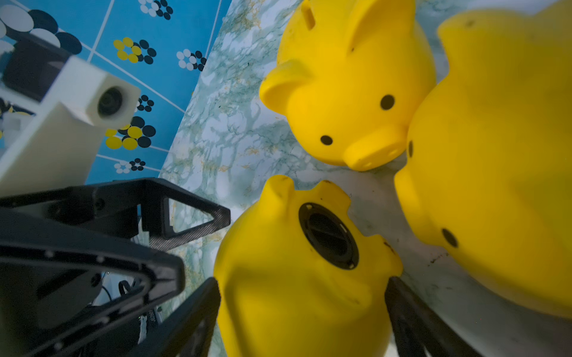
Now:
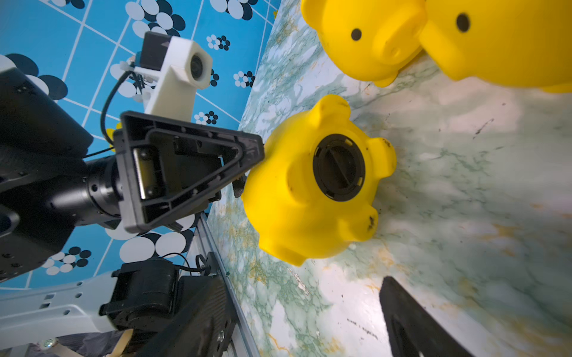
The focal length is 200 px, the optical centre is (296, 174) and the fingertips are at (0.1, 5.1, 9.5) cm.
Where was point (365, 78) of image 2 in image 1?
[330, 162]
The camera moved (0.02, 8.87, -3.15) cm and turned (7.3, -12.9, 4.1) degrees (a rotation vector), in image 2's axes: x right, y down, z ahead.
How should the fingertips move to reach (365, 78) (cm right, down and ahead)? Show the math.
In image 1: (330, 162)
Lens distortion: small
With the camera's turn undone = (330, 162) rotated by (-7.3, 12.9, -4.1) degrees = (379, 183)
Parallax in y = 183 − 78 = 105 px
Pixels from centre = 183 − 174 = 9 px
Depth = (focal length × move down − pixels from centre × move ahead) / parallax = (200 × 8.87 − 9 × (-3.15)) / 105 = (1774 − (-28.35)) / 105 = 1802.35 / 105 = 17.2 cm
Right of the camera ≈ 5.8 cm
Down from the camera ≈ -7.7 cm
From the fingertips = (right, down, depth) − fingertips = (5.8, -7.7, 17.2) − (0.1, 5.1, 9.5) = (5.7, -12.8, 7.7) cm
Would the fingertips close on that exact spot? no
